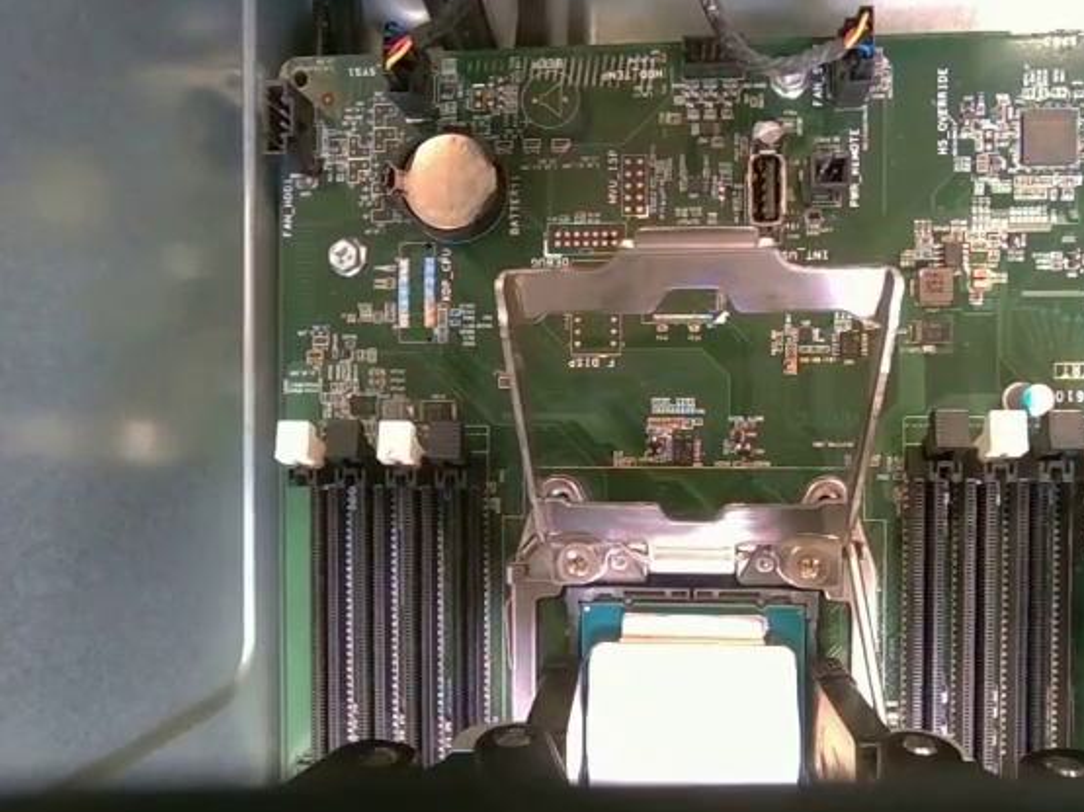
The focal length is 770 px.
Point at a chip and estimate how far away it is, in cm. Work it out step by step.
Position in the image: (1047, 131)
Edge pixels: (1050, 108), (1050, 166)
Apparent span = 166 - 108 = 58 px
True span: about 1.2 cm
Distance = focal length * true span / apparent span = 770 * 1.2 / 58 = 15.9 cm
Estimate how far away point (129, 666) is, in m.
0.13
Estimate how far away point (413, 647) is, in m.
0.16
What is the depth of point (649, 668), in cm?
18.7
